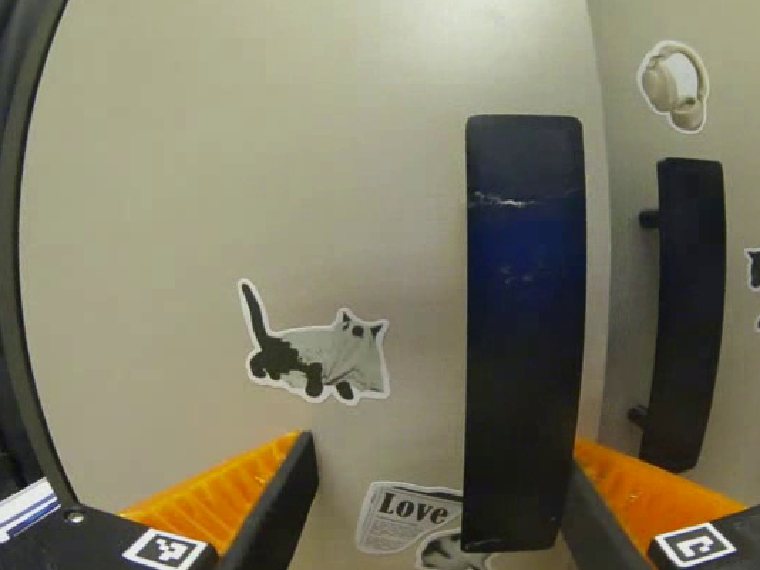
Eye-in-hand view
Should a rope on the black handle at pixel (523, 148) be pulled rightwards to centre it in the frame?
no
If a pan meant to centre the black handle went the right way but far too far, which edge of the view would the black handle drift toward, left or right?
left
